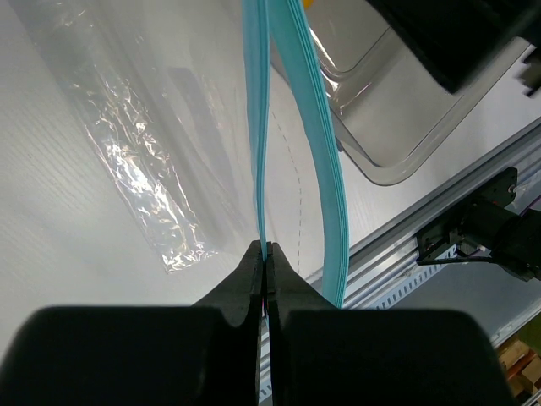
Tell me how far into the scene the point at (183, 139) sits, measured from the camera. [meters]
Somewhere near 0.289 m.

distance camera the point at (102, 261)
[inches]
I'd say 12.1 in.

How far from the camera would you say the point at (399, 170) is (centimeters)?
Roughly 28.7 cm.

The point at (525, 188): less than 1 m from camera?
yes

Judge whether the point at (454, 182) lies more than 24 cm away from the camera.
yes

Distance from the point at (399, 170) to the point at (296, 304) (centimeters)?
The distance is about 23.9 cm.

